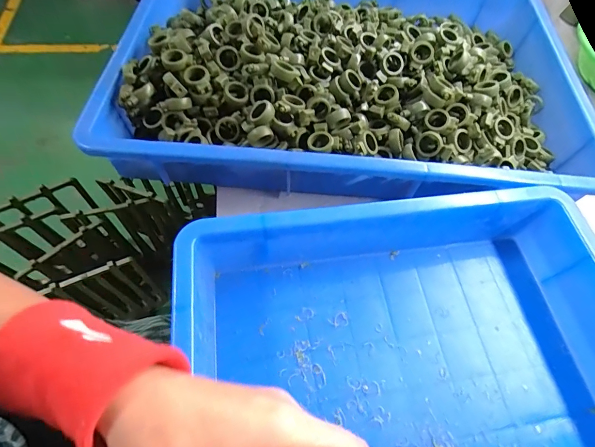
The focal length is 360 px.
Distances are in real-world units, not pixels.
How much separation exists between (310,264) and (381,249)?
3.02 inches

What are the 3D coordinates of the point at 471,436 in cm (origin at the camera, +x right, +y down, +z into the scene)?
(14.8, 17.9, 30.3)

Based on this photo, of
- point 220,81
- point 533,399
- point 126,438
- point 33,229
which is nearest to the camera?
point 126,438

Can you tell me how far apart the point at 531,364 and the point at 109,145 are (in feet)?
1.499

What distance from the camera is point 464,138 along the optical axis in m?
0.383

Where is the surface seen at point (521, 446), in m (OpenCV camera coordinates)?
(0.188, 0.187, 0.301)

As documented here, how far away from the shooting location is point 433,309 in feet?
1.172

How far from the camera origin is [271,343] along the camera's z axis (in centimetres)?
33.6

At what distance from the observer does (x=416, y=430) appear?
1.002 feet

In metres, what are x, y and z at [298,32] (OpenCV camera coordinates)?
(0.002, -0.225, 0.416)

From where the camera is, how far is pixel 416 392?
0.321m

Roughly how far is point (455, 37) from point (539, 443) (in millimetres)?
435

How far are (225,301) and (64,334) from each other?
0.531 ft

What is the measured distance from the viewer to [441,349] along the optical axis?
339mm

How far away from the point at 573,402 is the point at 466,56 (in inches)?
14.30

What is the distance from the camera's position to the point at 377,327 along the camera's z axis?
1.141 ft

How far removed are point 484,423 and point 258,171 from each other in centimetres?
31.2

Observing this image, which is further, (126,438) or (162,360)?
(162,360)

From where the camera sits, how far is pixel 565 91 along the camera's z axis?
0.434 metres

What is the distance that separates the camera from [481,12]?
0.547 meters

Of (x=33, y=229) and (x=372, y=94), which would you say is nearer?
(x=372, y=94)

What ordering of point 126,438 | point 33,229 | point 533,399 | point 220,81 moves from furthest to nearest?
point 33,229 > point 220,81 > point 533,399 > point 126,438

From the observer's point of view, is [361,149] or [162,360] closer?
[162,360]
